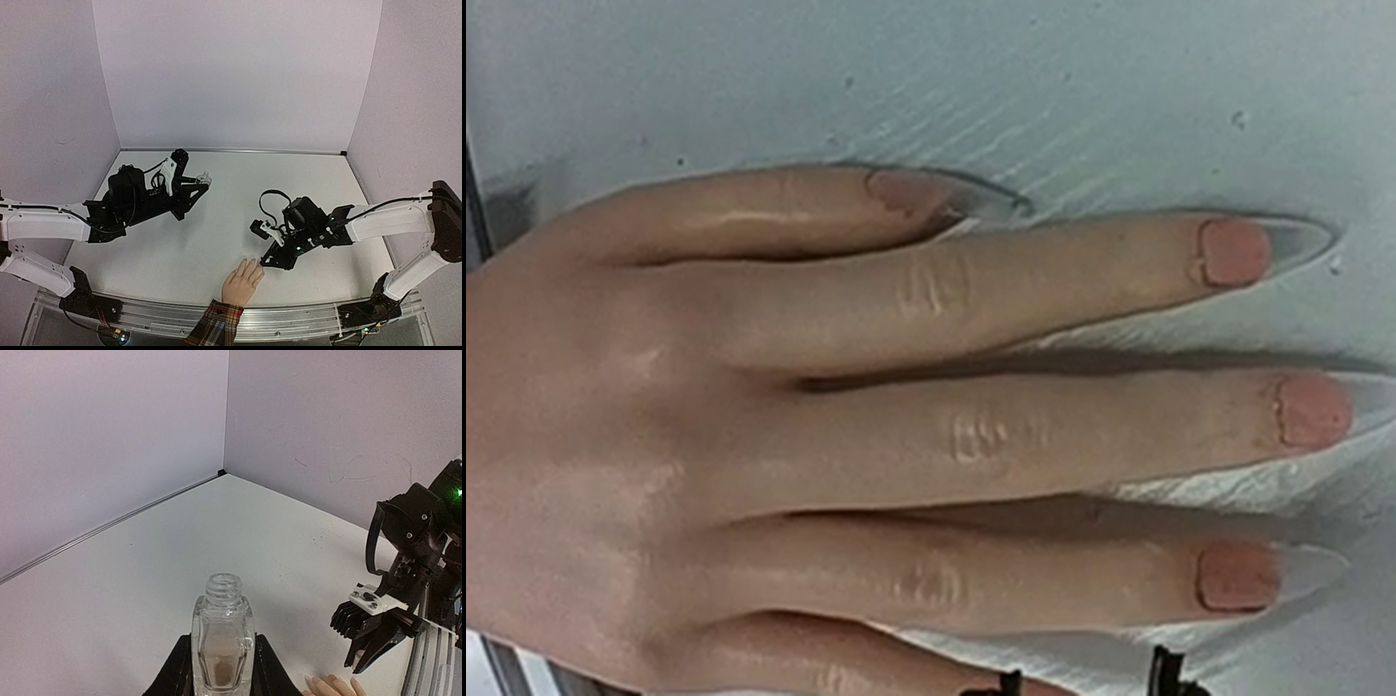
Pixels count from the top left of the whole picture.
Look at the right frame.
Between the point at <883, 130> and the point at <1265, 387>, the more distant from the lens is the point at <883, 130>.
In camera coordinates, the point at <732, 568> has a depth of 0.14 m.
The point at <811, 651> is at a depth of 0.14 m.
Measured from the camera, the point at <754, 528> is 0.14 m away.
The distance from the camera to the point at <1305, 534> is 0.14 m.
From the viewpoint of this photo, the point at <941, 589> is 0.14 m away.
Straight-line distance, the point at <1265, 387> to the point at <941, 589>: 0.05 m.
